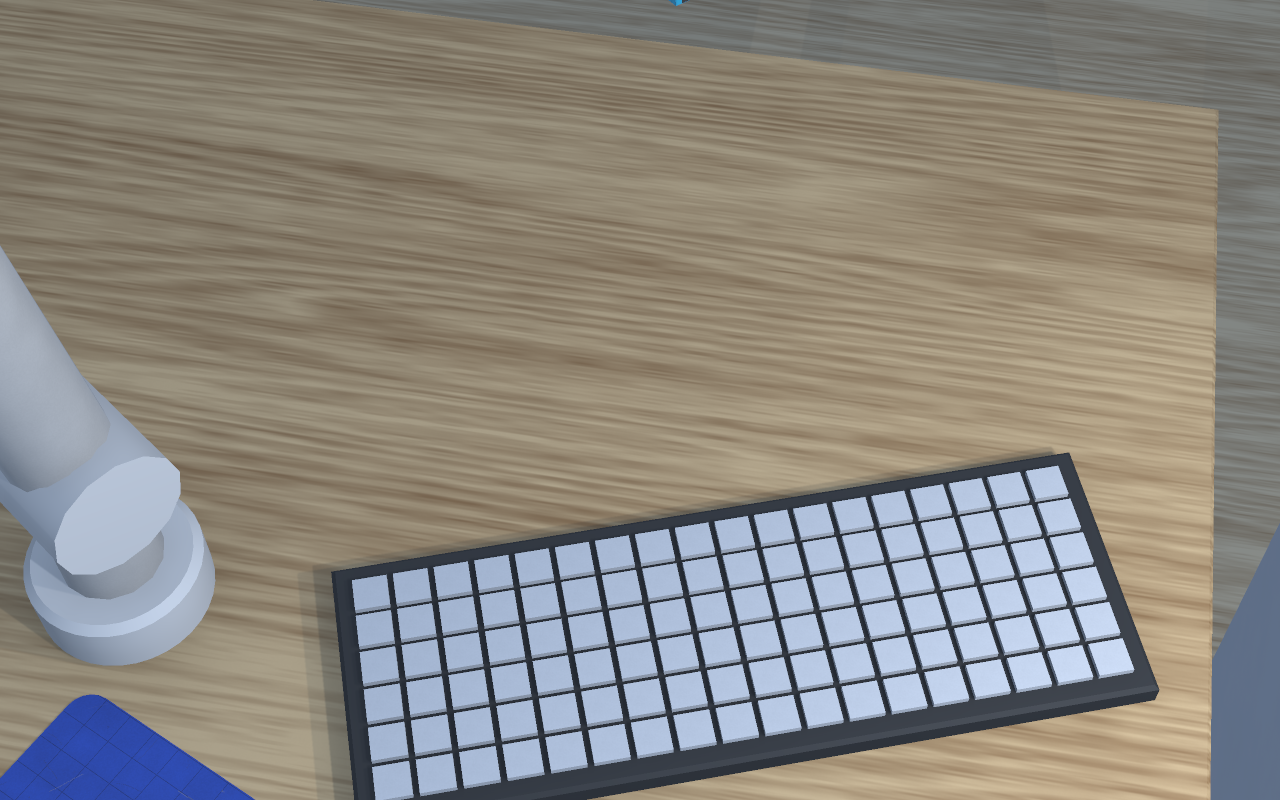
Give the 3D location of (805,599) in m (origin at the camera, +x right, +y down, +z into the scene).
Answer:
(0.076, 0.091, 0.871)

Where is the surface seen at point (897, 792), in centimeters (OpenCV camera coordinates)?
(11.3, 17.2, 83.3)

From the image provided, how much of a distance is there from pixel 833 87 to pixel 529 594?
376 millimetres

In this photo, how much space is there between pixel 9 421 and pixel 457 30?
1.520ft

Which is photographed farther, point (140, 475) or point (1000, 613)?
point (1000, 613)

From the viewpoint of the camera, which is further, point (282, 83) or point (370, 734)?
point (282, 83)

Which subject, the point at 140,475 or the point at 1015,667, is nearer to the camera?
the point at 140,475

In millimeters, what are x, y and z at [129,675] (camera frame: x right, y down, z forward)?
(-234, 126, 871)

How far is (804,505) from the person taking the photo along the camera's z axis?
90.4cm

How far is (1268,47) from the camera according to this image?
2.22 meters

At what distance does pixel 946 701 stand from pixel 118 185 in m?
0.53

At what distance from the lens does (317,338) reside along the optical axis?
0.98m

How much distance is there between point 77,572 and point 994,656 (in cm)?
40.2

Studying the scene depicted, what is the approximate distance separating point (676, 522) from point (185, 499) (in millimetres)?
240

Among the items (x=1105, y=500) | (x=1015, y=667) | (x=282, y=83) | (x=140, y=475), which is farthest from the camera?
(x=282, y=83)

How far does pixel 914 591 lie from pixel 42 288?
0.48 m

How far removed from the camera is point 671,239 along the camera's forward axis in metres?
1.02

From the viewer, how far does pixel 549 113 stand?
107.5 centimetres

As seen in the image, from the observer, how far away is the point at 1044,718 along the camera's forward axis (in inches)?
33.45

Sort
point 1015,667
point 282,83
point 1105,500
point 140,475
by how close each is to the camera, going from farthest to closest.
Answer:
point 282,83 → point 1105,500 → point 1015,667 → point 140,475

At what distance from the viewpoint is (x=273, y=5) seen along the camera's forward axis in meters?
1.13

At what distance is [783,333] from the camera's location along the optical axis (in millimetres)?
982

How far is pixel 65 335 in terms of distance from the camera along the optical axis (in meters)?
0.99
